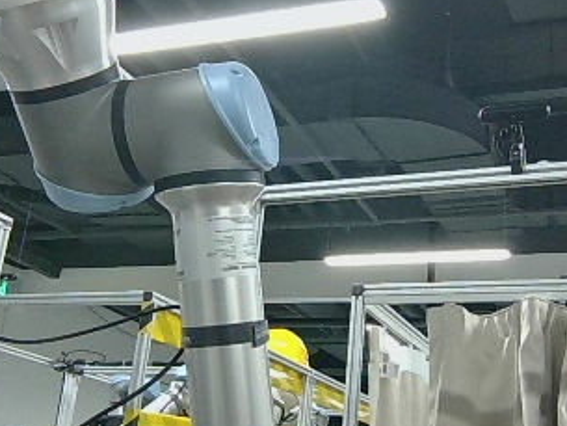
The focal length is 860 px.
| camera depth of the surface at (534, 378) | 189.5 cm. |
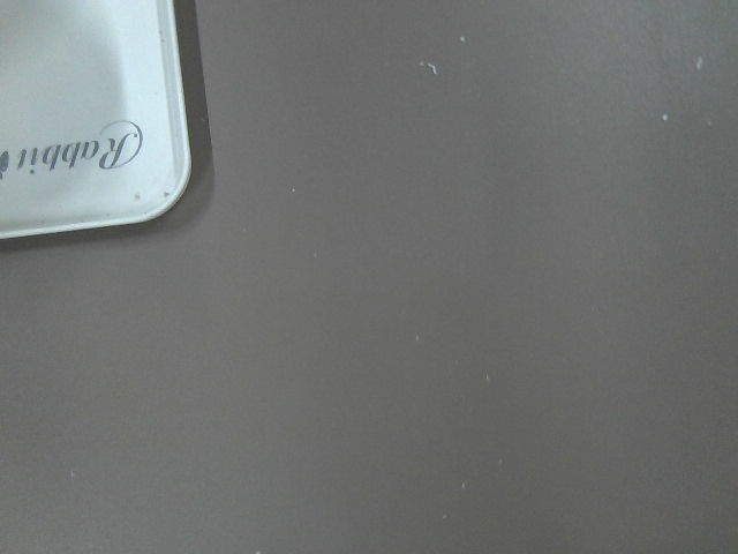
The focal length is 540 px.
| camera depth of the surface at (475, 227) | 31.8 cm. |
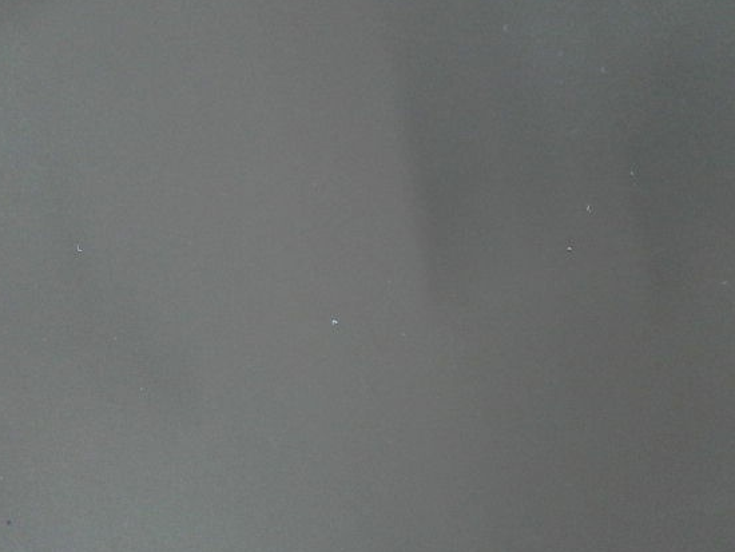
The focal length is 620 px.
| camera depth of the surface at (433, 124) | 27.5 cm. |
